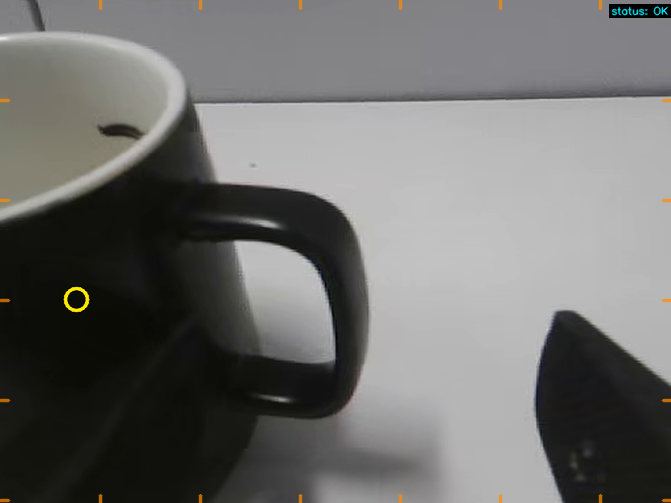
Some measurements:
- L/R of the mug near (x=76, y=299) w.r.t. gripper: Left.
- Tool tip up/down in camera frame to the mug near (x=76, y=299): Up.
